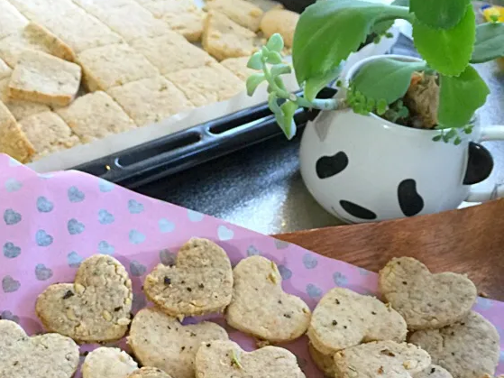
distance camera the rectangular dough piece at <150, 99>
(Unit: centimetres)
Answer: Approx. 59.6 cm.
